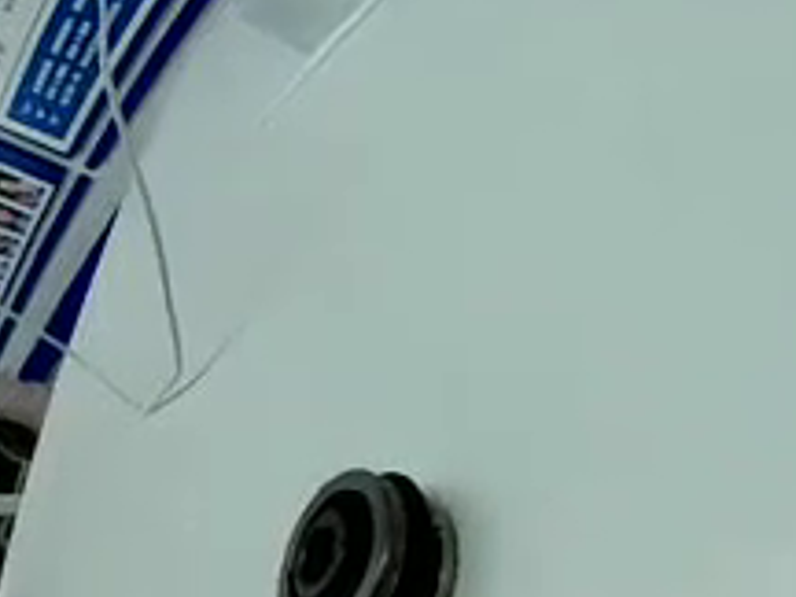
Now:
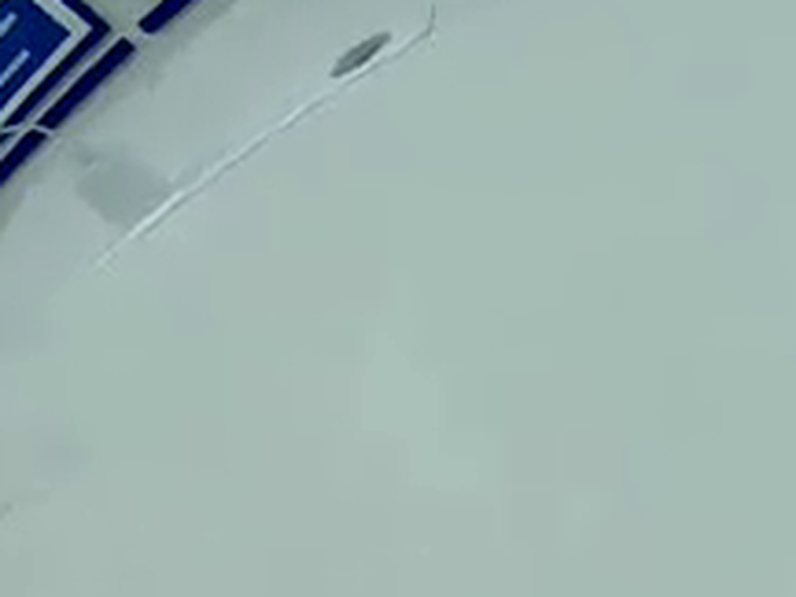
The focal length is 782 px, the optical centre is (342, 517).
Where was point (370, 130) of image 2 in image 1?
out of view
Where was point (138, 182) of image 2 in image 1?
[317, 1]
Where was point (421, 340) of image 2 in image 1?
[728, 38]
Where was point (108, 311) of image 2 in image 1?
[309, 129]
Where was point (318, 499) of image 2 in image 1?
[651, 217]
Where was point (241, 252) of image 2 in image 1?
[458, 26]
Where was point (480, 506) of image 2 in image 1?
out of view
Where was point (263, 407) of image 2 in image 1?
[541, 148]
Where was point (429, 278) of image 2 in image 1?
out of view
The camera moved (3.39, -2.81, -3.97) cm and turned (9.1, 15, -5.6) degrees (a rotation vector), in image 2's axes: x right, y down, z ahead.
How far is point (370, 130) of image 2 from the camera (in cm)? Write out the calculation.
Match in image 1: out of view, so can't triangulate
Estimated depth ≈ 31.1 cm
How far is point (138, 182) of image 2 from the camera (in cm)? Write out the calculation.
Match in image 1: (317, 1)
Lens distortion: too large to triangulate
Estimated depth ≈ 44.0 cm
